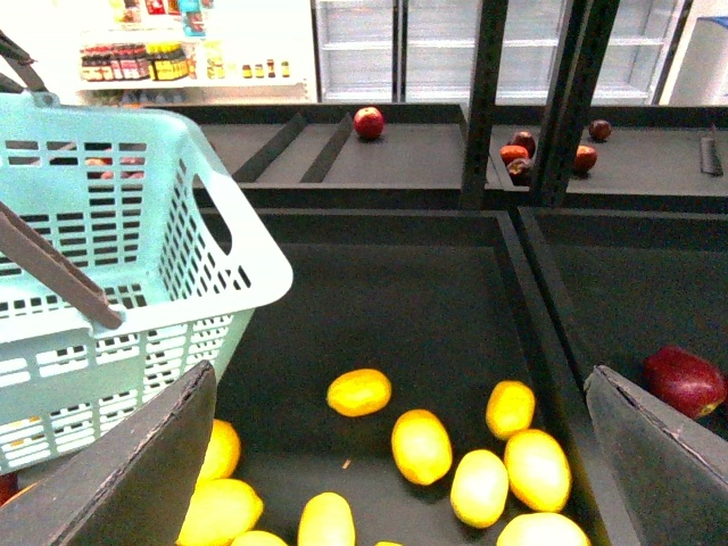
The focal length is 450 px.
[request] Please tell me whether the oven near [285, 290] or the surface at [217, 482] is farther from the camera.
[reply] This image doesn't seem to have an oven in it.
